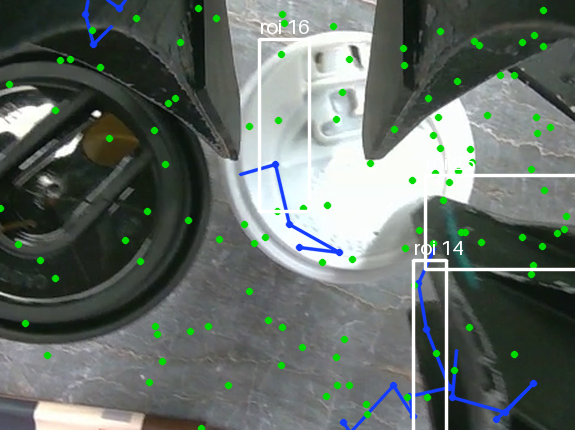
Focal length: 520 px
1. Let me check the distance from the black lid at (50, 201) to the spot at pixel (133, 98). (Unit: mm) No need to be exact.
Roughly 37 millimeters.
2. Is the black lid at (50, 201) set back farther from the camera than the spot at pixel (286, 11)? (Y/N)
N.
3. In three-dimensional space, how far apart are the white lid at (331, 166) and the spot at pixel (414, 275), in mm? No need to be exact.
Roughly 139 millimeters.
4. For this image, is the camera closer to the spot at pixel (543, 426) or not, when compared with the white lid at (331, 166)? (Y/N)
Y.
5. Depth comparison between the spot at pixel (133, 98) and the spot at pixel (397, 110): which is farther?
The spot at pixel (133, 98).
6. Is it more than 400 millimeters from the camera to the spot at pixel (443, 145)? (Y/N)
N.
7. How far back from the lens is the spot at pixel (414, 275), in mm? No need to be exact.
Roughly 290 millimeters.
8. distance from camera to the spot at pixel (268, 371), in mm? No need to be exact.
Roughly 278 millimeters.
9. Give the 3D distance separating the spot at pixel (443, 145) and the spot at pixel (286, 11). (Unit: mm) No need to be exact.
Roughly 138 millimeters.
